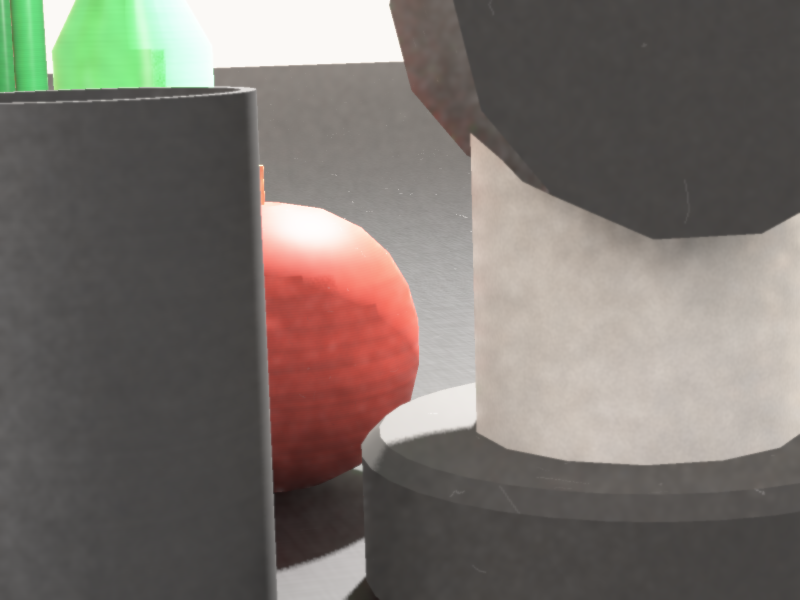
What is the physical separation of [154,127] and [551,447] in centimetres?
10.0

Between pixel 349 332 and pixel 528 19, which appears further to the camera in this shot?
pixel 349 332

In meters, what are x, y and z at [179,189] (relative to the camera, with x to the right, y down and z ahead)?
(-0.040, -0.020, 0.305)

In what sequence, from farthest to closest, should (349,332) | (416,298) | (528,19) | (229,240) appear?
1. (416,298)
2. (349,332)
3. (229,240)
4. (528,19)

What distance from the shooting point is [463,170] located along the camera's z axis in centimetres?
136.7

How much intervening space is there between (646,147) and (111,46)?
35.2 cm

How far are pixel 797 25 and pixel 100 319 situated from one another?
0.135m

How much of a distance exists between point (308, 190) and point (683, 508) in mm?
950

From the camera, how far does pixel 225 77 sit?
13.249 feet

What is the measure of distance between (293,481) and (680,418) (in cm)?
13.0

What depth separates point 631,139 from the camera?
299 millimetres

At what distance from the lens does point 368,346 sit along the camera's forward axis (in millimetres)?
414

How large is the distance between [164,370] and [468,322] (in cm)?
37.9

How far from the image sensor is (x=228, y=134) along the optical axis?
31.4 cm

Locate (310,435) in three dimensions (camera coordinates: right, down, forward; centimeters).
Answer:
(-2.2, 3.3, 41.1)

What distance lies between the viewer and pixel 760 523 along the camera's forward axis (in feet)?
0.996

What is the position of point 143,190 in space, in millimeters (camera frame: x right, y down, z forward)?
(-46, -20, 302)

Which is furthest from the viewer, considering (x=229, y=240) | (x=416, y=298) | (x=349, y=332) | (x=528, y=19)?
(x=416, y=298)

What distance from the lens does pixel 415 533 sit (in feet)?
1.074

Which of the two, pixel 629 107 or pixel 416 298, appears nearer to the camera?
pixel 629 107

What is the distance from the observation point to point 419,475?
32.8cm

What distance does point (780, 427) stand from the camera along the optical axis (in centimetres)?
33.5

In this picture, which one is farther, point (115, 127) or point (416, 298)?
point (416, 298)
